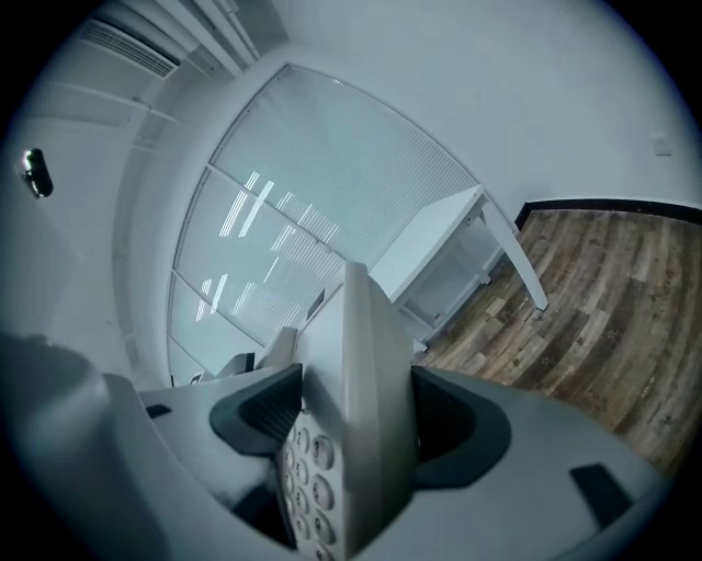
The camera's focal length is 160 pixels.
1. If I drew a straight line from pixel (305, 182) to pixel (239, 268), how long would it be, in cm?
About 82.6 cm
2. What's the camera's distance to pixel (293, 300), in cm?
About 122.9 cm
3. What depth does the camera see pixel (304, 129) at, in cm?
About 88.2 cm
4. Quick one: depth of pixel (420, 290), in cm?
About 116.2 cm
